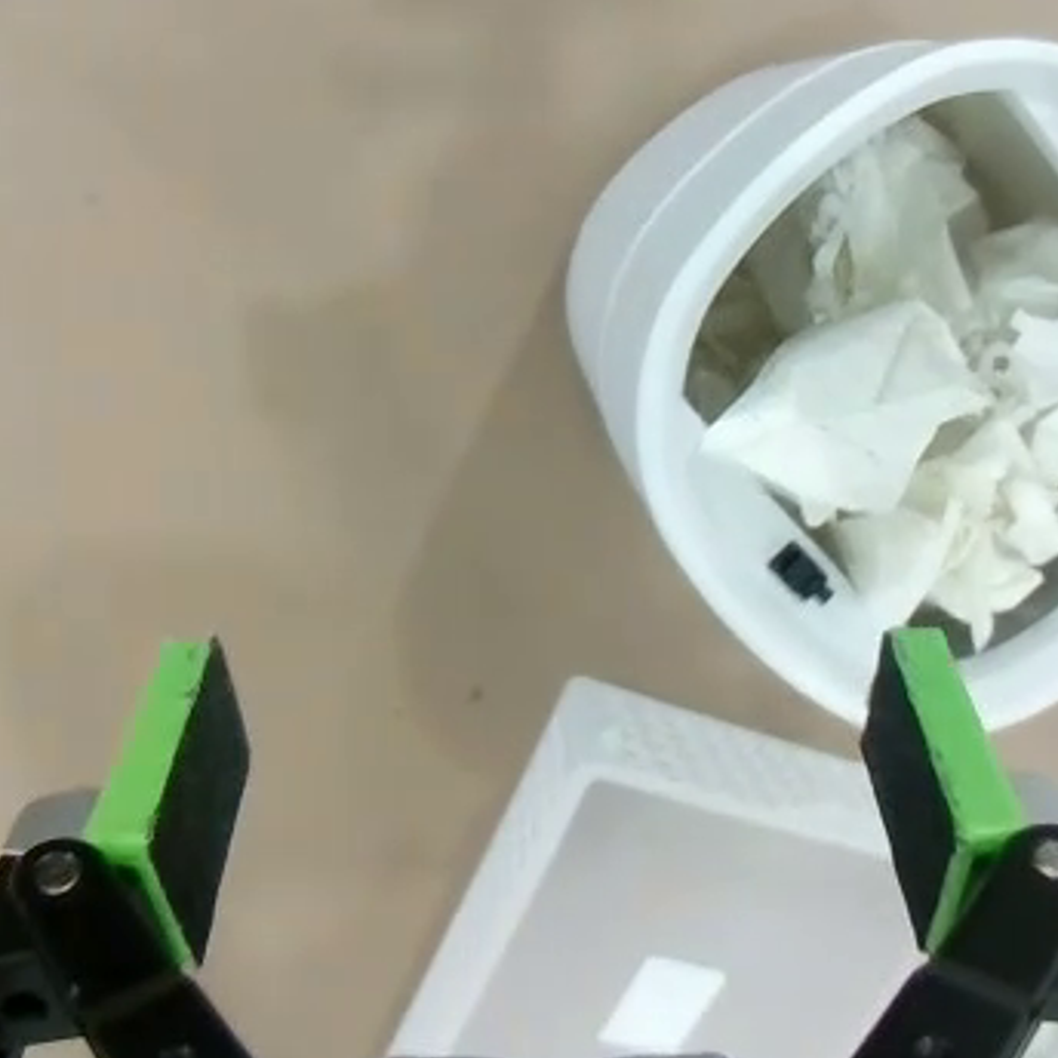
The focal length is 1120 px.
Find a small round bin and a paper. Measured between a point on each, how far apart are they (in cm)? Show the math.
Small round bin: pixel (684, 469), depth ≈ 20.2 cm
Paper: pixel (945, 407), depth ≈ 22.4 cm
Offset across the image ≈ 5.5 cm
Depth offset = 22.4 - 20.2 = 2.2 cm
Total distance = sqrt(offset across the image^2 + depth offset^2) = sqrt(5.5^2 + 2.2^2) = 5.9 cm
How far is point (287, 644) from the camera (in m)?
0.336
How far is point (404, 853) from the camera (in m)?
0.362
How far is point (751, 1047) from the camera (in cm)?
40.7
